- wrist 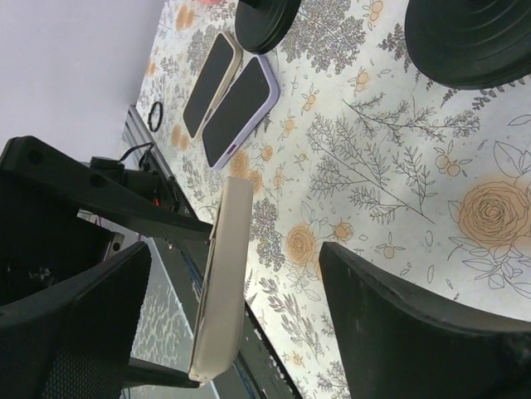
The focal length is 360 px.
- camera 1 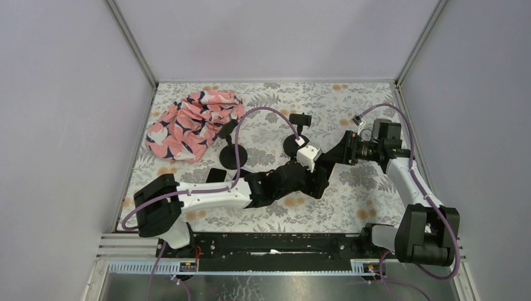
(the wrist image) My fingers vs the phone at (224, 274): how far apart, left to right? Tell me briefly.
0.4 centimetres left, more or less.
